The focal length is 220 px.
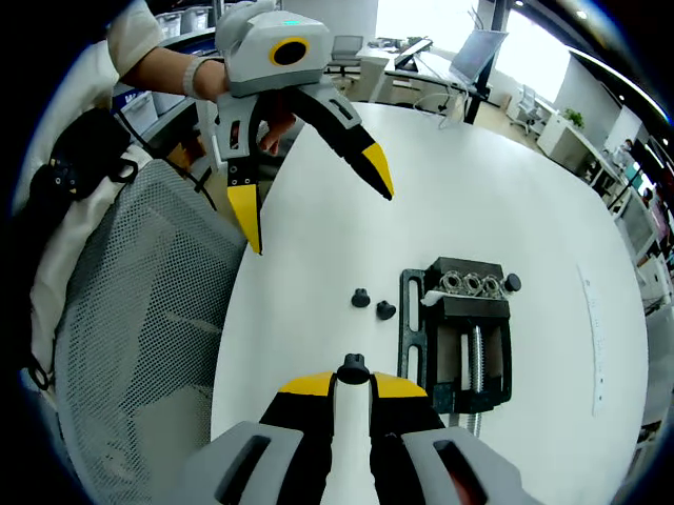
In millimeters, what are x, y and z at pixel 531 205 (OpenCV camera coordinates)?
(373, -123, 324)

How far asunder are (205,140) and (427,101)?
232.4 cm

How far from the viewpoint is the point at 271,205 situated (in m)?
0.29

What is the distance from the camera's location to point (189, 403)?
0.565 feet

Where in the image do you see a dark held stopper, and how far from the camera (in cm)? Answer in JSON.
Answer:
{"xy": [353, 368], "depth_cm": 11.3}

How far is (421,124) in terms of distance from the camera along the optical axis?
43.6cm

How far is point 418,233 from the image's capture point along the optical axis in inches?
10.74

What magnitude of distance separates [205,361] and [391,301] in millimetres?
236

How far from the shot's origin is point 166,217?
172mm

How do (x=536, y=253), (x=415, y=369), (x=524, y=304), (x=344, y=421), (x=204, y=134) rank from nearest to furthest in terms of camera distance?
(x=344, y=421) < (x=415, y=369) < (x=524, y=304) < (x=536, y=253) < (x=204, y=134)

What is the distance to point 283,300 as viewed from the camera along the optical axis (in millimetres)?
227

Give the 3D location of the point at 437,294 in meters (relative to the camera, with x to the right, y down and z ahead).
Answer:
(0.080, 0.025, 0.185)

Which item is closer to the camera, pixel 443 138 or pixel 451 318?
pixel 451 318

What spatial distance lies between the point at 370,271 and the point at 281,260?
0.332ft

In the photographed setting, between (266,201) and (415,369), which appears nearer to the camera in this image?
(415,369)

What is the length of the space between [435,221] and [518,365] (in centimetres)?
22.2

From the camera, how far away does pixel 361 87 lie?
213.6cm

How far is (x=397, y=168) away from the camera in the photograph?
336 millimetres
